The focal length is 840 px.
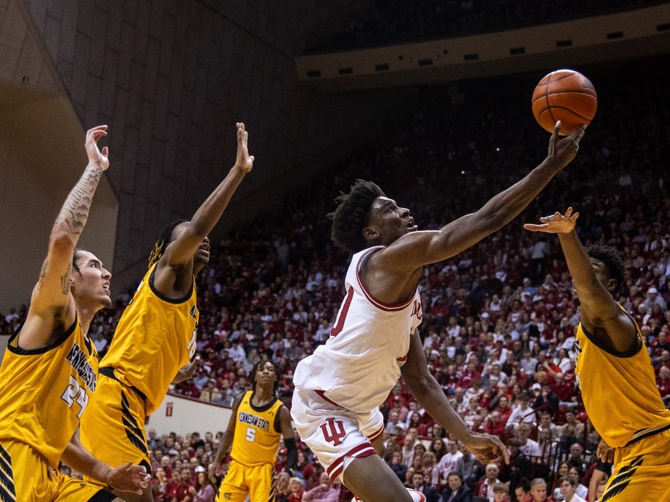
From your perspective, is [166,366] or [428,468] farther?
[428,468]

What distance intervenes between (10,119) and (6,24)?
12.0ft

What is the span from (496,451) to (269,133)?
71.8 ft

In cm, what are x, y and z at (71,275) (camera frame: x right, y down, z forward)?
(-125, 12, 401)

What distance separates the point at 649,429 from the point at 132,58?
18.8 meters

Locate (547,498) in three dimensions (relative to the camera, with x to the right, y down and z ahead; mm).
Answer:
(2163, 2515, 8543)

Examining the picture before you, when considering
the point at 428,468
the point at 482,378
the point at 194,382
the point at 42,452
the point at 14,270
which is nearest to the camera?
the point at 42,452

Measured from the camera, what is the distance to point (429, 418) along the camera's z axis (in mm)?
12290

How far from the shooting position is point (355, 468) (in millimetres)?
3796

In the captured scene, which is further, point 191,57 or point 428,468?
point 191,57

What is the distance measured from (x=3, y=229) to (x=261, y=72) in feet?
28.2

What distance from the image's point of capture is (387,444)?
10.6 m

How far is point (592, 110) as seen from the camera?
431 centimetres

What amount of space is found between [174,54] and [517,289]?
11.6m

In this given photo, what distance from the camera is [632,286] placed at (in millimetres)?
14286

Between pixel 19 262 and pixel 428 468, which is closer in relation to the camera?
pixel 428 468

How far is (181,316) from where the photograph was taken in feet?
16.7

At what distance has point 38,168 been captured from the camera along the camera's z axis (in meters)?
22.1

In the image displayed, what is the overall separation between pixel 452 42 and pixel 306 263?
283 inches

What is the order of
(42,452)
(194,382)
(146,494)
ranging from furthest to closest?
(194,382) > (146,494) > (42,452)

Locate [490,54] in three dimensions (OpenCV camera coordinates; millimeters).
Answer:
(4199, -5318, 22728)

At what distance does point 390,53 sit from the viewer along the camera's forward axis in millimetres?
23836

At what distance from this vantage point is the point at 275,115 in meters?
25.5
